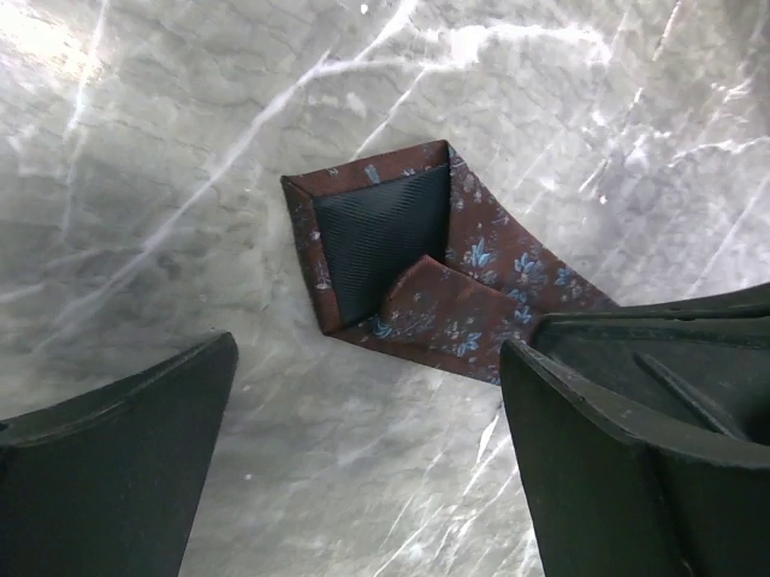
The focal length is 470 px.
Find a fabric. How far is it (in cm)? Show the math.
Position in the image: (442, 303)
Edges: (352, 341), (492, 196)
Span in the image = √((492 - 352)² + (341 - 196)²) = 202 px
Actual span ≈ 8.3 cm
Distance from the camera = focal length × actual span / span in the image = 470 × 8.3 / 202 = 19.3 cm
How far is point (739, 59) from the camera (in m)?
0.295
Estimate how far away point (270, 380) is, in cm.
16.5
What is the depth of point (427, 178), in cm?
17.5
